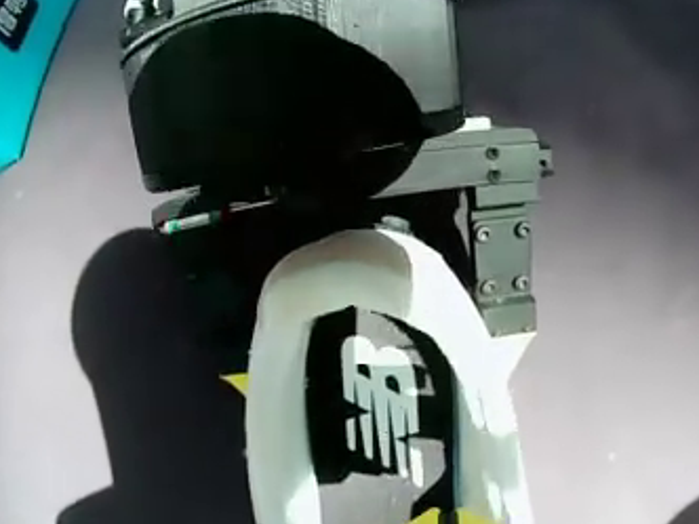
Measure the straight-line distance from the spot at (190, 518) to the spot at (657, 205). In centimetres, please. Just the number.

31.2

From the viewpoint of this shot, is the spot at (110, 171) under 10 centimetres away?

no

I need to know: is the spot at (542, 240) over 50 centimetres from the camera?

no

